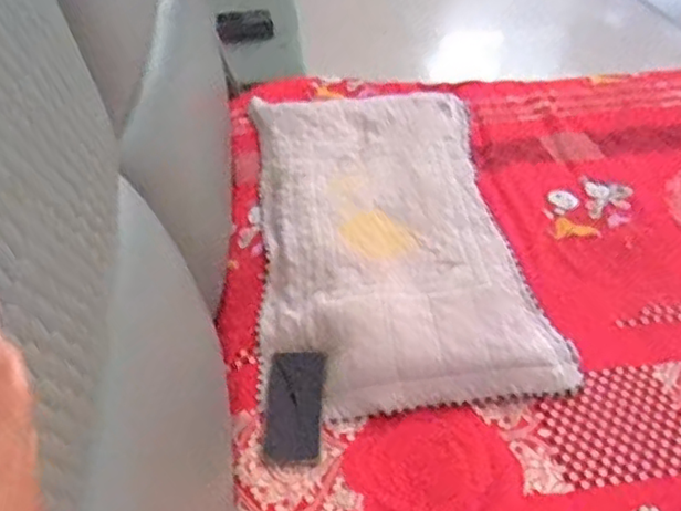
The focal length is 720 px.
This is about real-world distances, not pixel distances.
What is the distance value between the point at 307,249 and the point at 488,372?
0.317m

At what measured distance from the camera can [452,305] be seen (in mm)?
986

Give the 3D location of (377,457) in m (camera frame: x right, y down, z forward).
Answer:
(0.045, 0.246, 0.877)

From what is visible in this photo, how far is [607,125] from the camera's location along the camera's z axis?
1424mm

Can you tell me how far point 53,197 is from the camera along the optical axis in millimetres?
510

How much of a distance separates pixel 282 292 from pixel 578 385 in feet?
1.393

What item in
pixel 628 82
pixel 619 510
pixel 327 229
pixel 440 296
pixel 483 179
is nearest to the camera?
pixel 619 510

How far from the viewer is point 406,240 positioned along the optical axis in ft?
3.640

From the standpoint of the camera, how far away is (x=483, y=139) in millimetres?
1357

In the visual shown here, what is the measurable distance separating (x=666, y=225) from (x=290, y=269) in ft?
2.010

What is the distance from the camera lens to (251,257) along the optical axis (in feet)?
3.605

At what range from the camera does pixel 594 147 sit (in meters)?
1.357

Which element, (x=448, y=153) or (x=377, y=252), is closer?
(x=377, y=252)

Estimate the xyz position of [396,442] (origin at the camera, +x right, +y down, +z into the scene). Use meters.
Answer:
(0.069, 0.231, 0.888)

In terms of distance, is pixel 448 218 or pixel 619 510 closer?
pixel 619 510

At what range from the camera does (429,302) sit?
0.994 metres

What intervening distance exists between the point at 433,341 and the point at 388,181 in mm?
337

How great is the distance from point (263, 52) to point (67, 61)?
1189 millimetres

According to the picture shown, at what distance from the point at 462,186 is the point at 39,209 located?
84.0 cm

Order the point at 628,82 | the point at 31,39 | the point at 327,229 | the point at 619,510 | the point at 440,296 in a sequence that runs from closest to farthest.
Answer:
the point at 31,39
the point at 619,510
the point at 440,296
the point at 327,229
the point at 628,82

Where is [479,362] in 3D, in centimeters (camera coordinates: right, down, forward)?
(18.4, 14.1, 95.3)

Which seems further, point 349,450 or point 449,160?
point 449,160

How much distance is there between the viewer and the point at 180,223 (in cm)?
101.0
